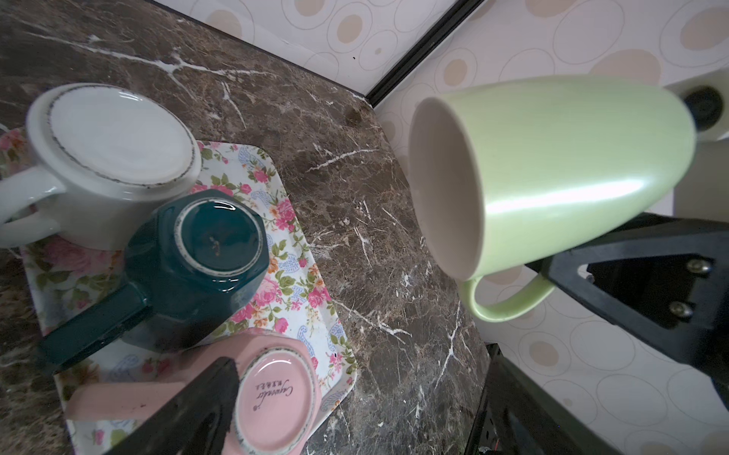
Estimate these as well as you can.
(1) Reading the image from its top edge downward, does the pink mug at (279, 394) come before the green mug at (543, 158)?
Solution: No.
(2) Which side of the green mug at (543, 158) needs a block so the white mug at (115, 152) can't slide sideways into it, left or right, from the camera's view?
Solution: Left.
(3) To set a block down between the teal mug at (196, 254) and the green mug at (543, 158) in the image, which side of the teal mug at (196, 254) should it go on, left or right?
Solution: Right.
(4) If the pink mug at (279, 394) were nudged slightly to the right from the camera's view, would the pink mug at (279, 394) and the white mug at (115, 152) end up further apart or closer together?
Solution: Further apart.
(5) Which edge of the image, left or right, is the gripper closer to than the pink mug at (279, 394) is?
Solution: Right.
